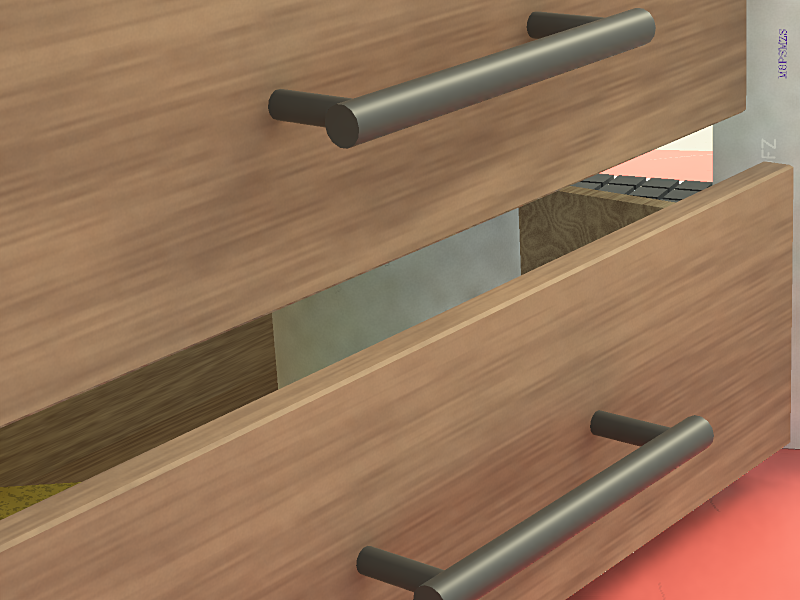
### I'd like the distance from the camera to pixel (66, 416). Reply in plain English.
Maybe 69.8 cm.

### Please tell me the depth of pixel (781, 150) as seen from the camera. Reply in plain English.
Approximately 68.0 cm.

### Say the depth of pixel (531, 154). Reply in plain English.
It's roughly 56.2 cm from the lens.

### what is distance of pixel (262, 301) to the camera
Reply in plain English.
Around 48.1 cm.

